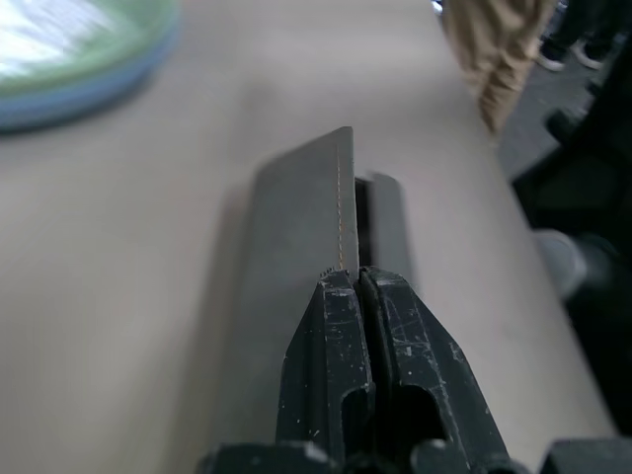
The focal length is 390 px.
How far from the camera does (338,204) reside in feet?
0.398

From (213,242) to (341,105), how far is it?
0.396 ft

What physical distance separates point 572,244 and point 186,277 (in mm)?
305

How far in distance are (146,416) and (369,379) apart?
3.60 inches

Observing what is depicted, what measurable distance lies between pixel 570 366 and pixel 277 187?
5.24 inches

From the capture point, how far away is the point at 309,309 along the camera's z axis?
78 millimetres

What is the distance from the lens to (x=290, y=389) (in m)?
0.062

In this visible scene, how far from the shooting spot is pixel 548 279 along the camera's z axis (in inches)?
6.81

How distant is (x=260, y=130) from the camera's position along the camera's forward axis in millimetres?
203

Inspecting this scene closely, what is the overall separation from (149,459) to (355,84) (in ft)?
0.722

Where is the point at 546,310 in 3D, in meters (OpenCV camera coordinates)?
(0.098, 0.030, 0.164)

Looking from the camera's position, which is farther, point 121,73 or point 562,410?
point 121,73

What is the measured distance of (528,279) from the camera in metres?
0.172

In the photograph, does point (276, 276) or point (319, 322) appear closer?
point (319, 322)

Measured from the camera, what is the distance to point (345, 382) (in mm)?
61

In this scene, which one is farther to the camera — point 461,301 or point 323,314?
point 461,301

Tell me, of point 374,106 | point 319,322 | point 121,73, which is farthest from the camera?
point 374,106

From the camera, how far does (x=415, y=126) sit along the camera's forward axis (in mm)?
228

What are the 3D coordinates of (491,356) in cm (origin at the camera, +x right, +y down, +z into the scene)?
(6.7, 4.5, 14.7)

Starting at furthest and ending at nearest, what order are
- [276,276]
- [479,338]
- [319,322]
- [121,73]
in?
[121,73] → [479,338] → [276,276] → [319,322]

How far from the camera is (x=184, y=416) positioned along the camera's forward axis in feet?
0.401

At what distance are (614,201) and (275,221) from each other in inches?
18.10

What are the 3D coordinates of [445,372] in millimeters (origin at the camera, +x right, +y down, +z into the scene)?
(21, 21, 62)
